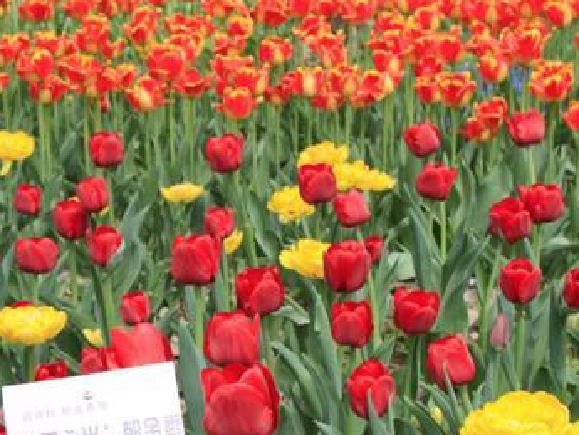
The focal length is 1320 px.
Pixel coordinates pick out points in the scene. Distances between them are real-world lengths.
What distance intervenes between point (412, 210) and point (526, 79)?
211 centimetres

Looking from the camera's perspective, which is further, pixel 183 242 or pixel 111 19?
pixel 111 19

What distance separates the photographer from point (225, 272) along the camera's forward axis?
2917mm

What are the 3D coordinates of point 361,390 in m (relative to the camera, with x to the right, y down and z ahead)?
(0.10, 0.25, 1.90)

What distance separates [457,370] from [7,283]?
4.55 ft

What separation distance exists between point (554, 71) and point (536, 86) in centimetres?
11

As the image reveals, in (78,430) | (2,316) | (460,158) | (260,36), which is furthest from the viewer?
(260,36)

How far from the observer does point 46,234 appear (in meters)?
3.67

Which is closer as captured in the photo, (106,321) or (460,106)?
(106,321)

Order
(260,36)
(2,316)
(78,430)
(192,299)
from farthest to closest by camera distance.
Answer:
(260,36)
(192,299)
(2,316)
(78,430)

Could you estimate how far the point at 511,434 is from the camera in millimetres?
1708

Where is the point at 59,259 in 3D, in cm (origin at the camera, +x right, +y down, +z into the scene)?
(-57, 10, 324)

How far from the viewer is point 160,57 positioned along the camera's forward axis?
4302mm

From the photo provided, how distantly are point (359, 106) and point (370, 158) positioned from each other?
325 mm

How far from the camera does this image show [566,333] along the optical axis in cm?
278

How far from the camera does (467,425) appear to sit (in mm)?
1749

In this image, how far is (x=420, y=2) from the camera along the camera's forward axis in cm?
648

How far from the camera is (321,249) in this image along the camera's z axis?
2575 mm

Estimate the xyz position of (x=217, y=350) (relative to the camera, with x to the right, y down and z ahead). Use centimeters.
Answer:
(-10, 19, 190)

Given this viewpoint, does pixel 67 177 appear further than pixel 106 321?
Yes

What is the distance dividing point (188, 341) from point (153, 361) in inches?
8.7

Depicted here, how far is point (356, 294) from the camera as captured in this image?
2.88 metres

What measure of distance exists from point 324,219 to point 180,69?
1.05m
